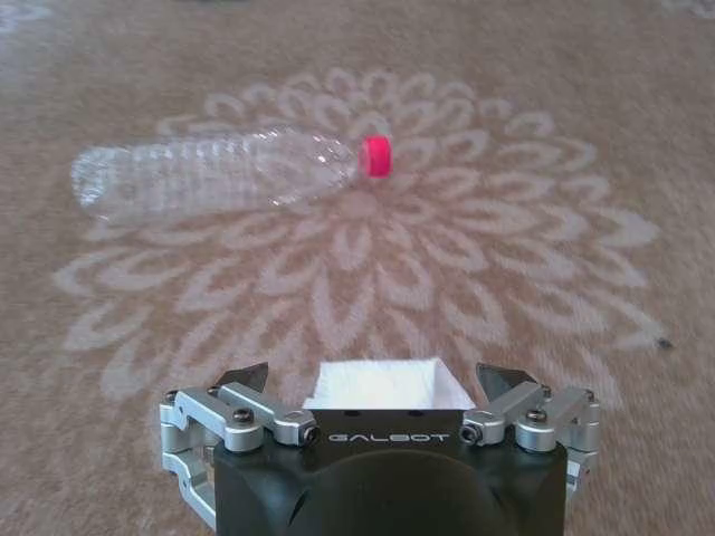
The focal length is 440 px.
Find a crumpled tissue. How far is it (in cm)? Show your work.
Location: (385, 382)
Edge pixels: (316, 383), (459, 383)
Apparent size = 459 − 316 = 143 px
Actual size ≈ 8.4 cm
Depth = focal length × actual size ÷ apparent size = 440 × 8.4 ÷ 143 = 25.8 cm
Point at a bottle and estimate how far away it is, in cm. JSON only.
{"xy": [223, 169], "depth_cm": 35.8}
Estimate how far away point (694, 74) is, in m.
0.470
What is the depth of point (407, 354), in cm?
27.1
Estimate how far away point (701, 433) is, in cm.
24.1
